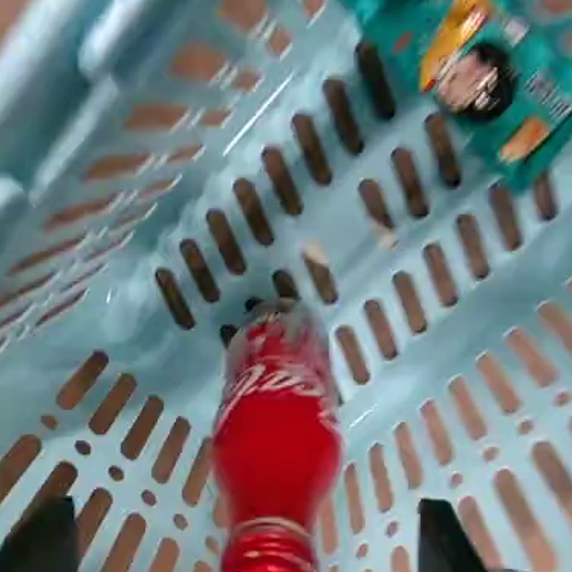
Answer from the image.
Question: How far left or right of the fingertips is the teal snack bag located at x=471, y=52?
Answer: Right: 8.6 centimeters.

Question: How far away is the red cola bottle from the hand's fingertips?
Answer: Approx. 2.5 centimeters.

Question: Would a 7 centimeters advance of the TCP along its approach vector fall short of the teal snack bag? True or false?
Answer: True.

